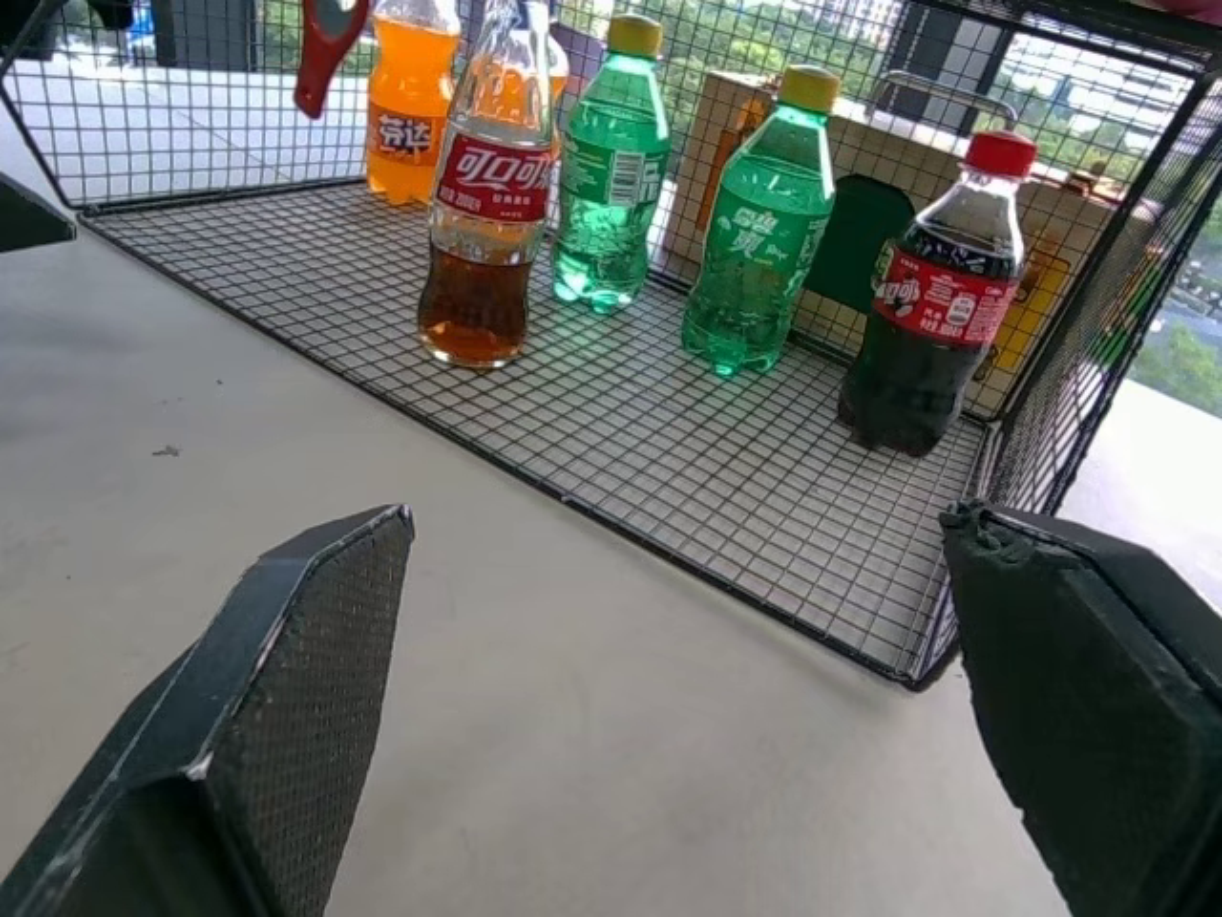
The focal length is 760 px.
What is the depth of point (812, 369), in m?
0.446
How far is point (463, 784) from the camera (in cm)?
18.9
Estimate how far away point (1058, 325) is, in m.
0.410
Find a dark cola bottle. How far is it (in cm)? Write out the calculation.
Position in the image: (930, 308)
Endpoints: (870, 446), (1012, 133)
Size in pixels = √((1012 - 870)² + (446 - 133)²) = 344 px
Real size ≈ 15.8 cm
Depth = focal length · real size / size in pixels = 760 · 15.8 / 344 = 34.9 cm
